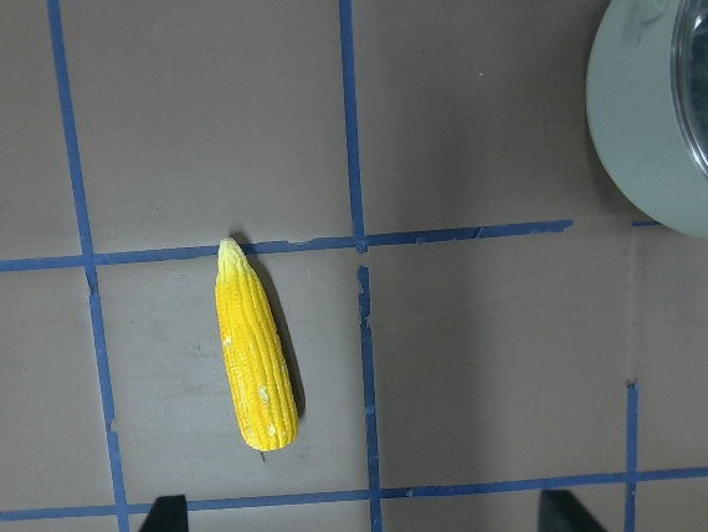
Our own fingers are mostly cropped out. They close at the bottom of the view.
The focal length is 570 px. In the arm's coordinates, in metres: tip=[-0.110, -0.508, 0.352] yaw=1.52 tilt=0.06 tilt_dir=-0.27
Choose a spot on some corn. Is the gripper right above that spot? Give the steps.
Corn: pixel (256, 367)
Going straight down, the gripper lands at: (332, 300)
Gap right in the picture ≈ -0.066 m
Gap up in the picture ≈ -0.053 m
Picture right, in the arm's axes = (cos(yaw), sin(yaw)) = (cos(1.52), sin(1.52)) = (0.051, 0.999)
Picture up, in the arm's axes = (-sin(yaw), cos(yaw)) = (-0.999, 0.051)
Move = gap right · picture right + gap up · picture up = -0.066 · (0.051, 0.999) + (-0.053) · (-0.999, 0.051) = (0.050, -0.069) m
Target = tip + move = (-0.110, -0.508) + (0.050, -0.069) = (-0.060, -0.577) m
Distance to move = √(0.050² + (-0.069)²) = 0.085 m
Lined up (within 0.02 m)? 0.085 ≥ 0.02, so no
